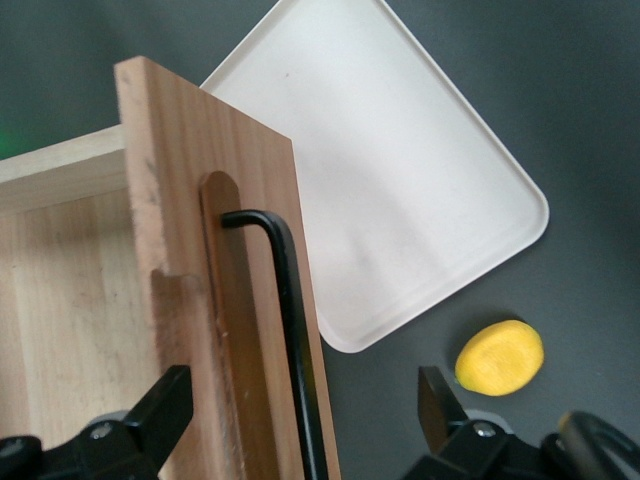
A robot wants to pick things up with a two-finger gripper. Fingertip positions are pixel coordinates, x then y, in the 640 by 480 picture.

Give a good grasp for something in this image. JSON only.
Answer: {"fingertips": [[466, 324], [528, 385]]}

